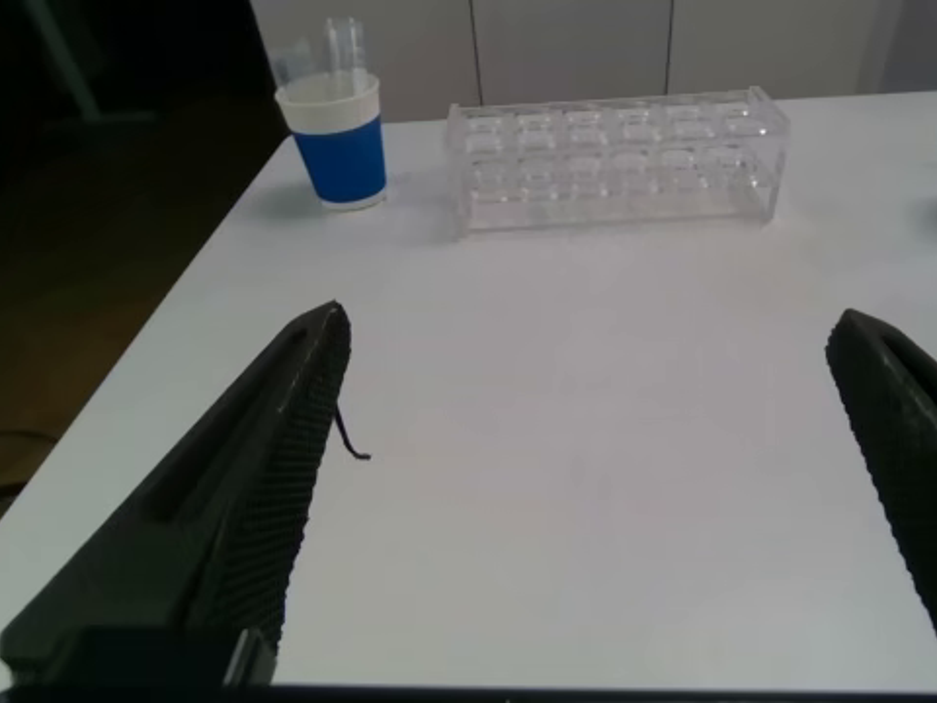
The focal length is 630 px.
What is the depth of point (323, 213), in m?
0.52
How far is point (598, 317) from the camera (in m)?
0.39
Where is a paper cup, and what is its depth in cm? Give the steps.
Position in the image: (334, 125)
Opposite edges: (325, 74), (337, 208)
Apparent span = sqrt((337 - 325)**2 + (208 - 74)**2) = 135 px
Physical span ~ 10.2 cm
Distance from the camera = focal length * physical span / apparent span = 630 * 10.2 / 135 = 47.6 cm
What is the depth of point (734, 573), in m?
0.26
